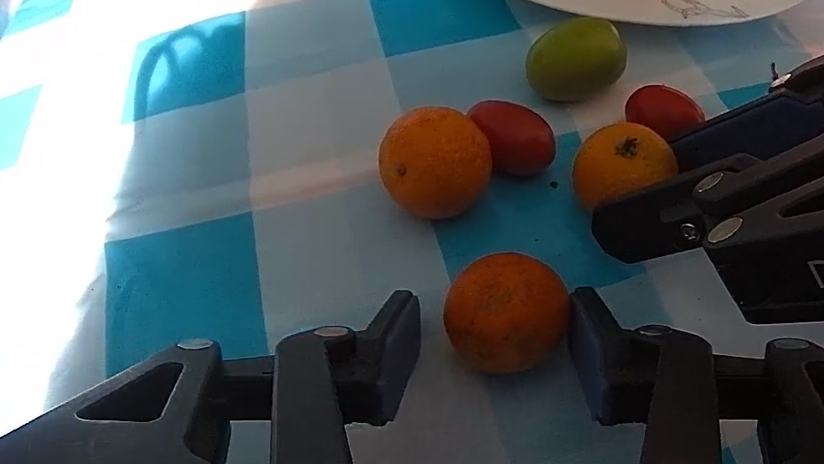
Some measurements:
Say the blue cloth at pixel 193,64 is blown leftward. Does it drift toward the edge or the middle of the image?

the edge

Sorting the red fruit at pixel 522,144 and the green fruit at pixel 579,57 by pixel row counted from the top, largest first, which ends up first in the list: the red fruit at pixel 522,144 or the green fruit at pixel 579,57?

the red fruit

